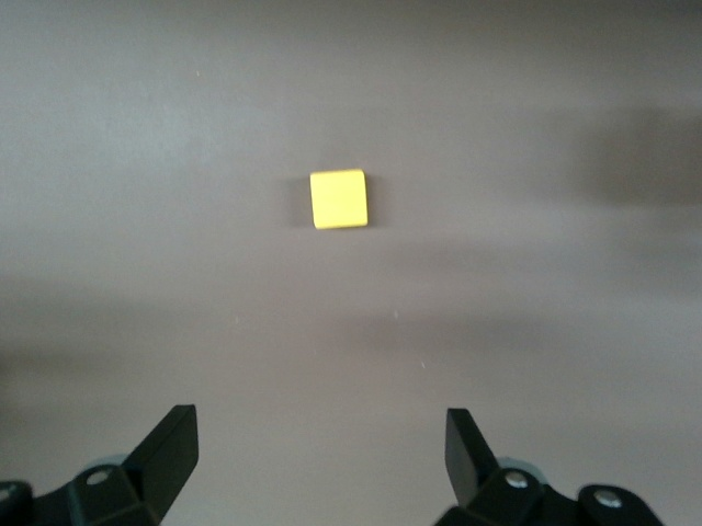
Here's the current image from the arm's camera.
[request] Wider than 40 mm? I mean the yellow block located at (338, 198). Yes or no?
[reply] Yes.
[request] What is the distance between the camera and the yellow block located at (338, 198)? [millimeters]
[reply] That's 388 mm.
